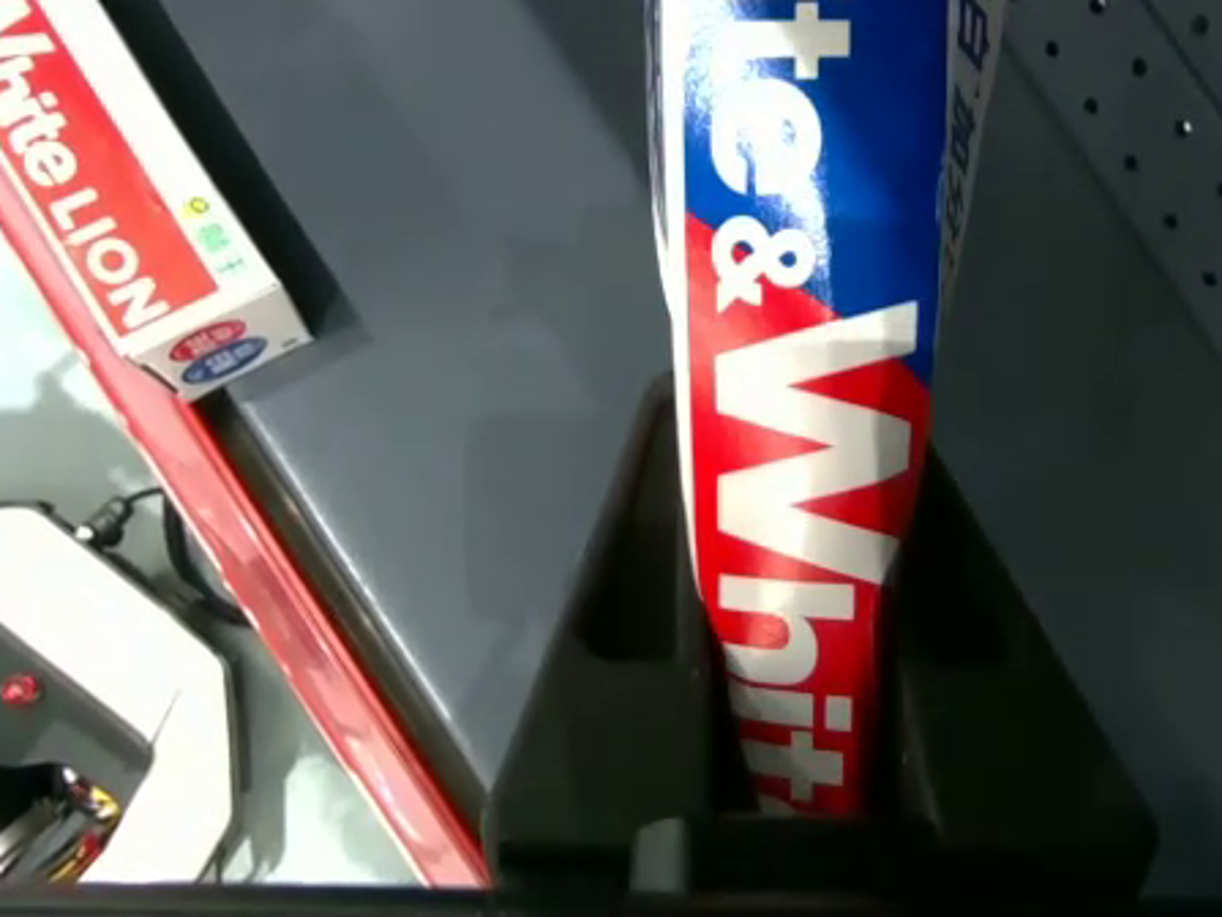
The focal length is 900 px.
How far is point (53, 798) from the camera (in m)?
0.808
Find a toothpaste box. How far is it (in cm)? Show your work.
Location: (159, 257)
Edge pixels: (12, 182), (153, 93)
Size in the image = sqrt((153 - 12)^2 + (182 - 93)^2) = 167 px
Actual size ≈ 3.6 cm
Distance = focal length * actual size / size in the image = 900 * 3.6 / 167 = 19.4 cm
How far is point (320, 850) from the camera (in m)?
1.038
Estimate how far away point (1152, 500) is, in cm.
31.6
